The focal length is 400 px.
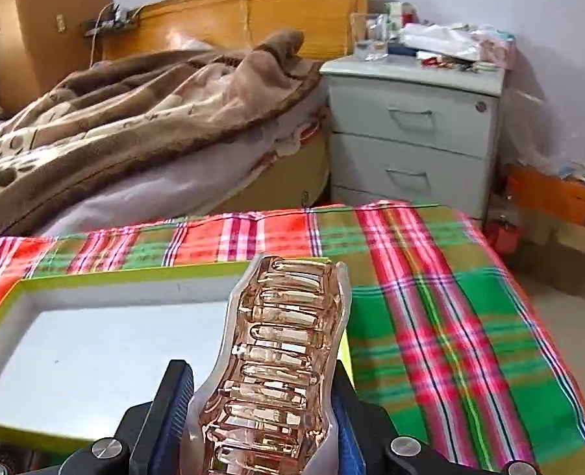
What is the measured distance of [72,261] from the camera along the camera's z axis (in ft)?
1.196

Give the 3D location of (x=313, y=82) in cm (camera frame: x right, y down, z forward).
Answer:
(5.5, -35.9, 87.5)

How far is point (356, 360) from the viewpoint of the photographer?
0.832 feet

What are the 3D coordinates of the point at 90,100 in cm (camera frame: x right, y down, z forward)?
(-64.4, -46.4, 113.4)

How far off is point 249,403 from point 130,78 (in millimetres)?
1407

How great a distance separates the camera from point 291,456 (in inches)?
3.20

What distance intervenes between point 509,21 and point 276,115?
811 millimetres

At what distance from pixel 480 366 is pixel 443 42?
2.855 feet

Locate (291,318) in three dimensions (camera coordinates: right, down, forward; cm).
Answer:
(0.0, 2.2, 10.8)

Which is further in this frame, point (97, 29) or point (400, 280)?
point (97, 29)

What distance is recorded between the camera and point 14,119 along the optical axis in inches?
43.23

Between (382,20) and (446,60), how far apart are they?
0.171 meters

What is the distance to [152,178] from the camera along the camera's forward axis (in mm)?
615

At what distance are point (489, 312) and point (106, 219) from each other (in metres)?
0.524

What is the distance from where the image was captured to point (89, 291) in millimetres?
304

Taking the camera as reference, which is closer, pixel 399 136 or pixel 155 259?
pixel 155 259

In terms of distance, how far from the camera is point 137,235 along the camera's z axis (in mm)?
397

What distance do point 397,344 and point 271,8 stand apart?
4.308 feet

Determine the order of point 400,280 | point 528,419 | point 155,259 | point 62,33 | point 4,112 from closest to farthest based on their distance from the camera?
point 528,419, point 400,280, point 155,259, point 62,33, point 4,112

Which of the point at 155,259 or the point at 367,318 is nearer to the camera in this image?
the point at 367,318

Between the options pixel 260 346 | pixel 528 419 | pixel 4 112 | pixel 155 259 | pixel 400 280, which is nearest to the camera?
pixel 260 346

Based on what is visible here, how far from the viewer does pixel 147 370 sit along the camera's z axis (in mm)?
249

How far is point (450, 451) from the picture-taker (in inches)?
7.36
